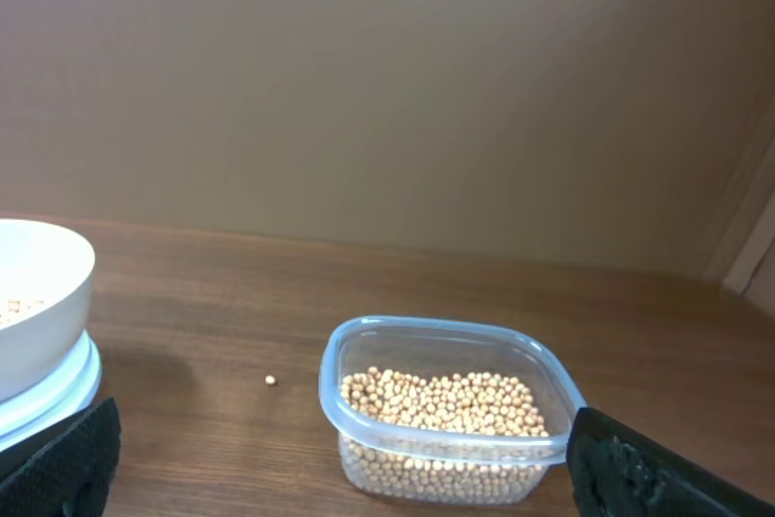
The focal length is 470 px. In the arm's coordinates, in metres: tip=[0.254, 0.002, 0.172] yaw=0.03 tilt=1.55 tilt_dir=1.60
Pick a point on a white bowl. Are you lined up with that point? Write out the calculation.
White bowl: pixel (0, 257)
Spot straight below the gripper: below the picture
Error right in the picture ≈ -0.256 m
Error up in the picture ≈ 0.247 m
Picture right, in the arm's axes = (cos(yaw), sin(yaw)) = (cos(0.03), sin(0.03)) = (1.000, 0.030)
Picture up, in the arm's axes = (-sin(yaw), cos(yaw)) = (-0.030, 1.000)
Move = error right × picture right + error up × picture up = -0.256 × (1.000, 0.030) + 0.247 × (-0.030, 1.000) = (-0.263, 0.239) m
New position = tip + move = (0.254, 0.002) + (-0.263, 0.239) = (-0.009, 0.241) m
Distance to move = √((-0.263)² + 0.239²) = 0.355 m
Lined up (within 0.02 m)? 0.355 ≥ 0.02, so no
